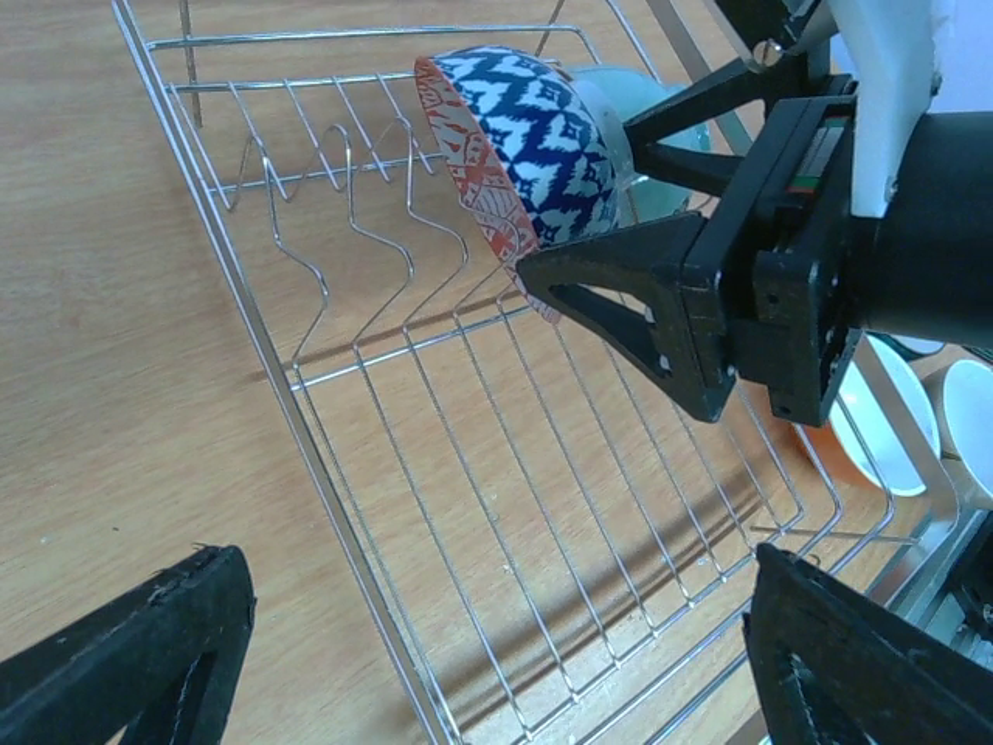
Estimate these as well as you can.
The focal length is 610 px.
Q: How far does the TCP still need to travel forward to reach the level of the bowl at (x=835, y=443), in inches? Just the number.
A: 11.3
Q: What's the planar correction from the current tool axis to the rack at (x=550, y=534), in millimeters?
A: right 29 and down 163
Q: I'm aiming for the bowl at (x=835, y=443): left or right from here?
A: right
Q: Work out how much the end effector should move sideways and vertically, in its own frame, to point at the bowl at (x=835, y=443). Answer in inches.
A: right 9.2 and down 6.2
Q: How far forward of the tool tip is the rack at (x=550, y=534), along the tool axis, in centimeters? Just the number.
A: 19.7
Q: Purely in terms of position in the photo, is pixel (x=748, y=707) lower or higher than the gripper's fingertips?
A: lower
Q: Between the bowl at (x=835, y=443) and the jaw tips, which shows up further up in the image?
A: the bowl at (x=835, y=443)
